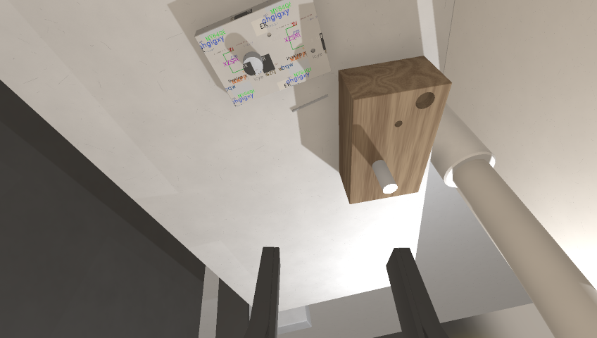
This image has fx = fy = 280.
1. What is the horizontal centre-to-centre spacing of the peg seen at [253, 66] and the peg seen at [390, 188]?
Approx. 0.201 m
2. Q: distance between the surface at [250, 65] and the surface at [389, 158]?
Approx. 0.210 m
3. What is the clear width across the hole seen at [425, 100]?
Approx. 0.022 m
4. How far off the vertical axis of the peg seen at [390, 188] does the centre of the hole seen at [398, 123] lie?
Approx. 0.068 m
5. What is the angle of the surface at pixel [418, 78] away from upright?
Approx. 0°
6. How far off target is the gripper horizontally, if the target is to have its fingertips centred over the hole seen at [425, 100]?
Approx. 0.167 m
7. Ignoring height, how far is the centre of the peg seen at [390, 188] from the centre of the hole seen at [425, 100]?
Approx. 0.102 m
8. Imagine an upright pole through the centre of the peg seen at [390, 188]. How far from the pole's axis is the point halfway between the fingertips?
Approx. 0.200 m
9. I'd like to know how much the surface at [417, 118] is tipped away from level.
Approx. 0°
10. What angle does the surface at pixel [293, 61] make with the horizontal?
Approx. 0°
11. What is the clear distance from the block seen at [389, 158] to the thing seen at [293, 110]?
Approx. 0.014 m
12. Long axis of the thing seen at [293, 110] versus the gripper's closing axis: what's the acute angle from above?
Approx. 24°
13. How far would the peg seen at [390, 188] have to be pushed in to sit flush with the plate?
Approx. 0.043 m
